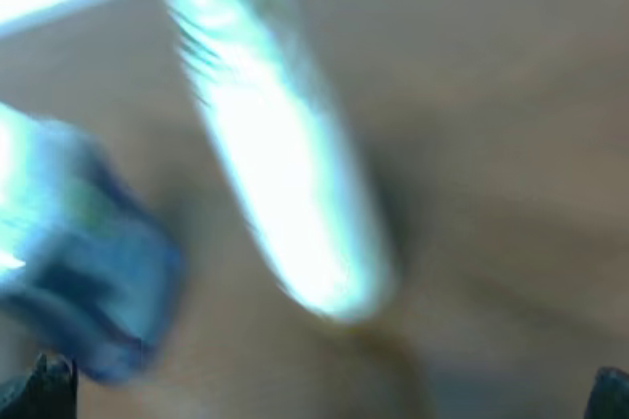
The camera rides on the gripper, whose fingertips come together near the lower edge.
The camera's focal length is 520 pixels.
How far must the end effector move forward until its tips are level with the white tube at [267, 105] (cm)? Answer in JSON. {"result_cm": 8.9}
I need to center on the white tube at [267, 105]. Shift left or right? Answer in JSON. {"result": "left"}
